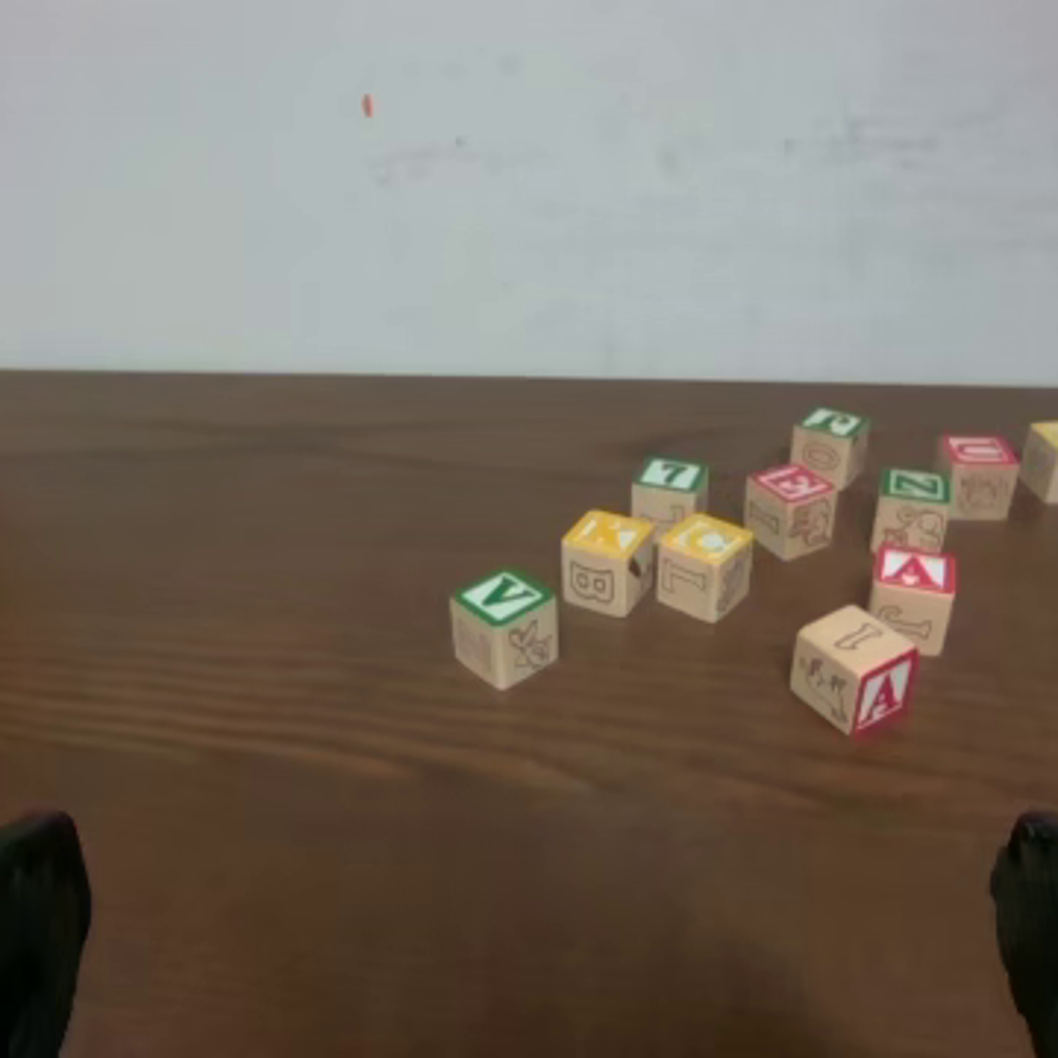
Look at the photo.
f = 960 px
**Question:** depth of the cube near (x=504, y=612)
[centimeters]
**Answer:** I'd say 35.6 centimeters.

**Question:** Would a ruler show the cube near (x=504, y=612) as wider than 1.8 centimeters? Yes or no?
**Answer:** Yes.

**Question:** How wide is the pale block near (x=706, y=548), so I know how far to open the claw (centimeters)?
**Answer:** 3.8 centimeters or so.

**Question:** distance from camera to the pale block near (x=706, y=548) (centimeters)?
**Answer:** I'd say 38.8 centimeters.

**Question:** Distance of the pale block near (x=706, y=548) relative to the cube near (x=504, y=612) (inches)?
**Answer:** Around 3.6 inches.

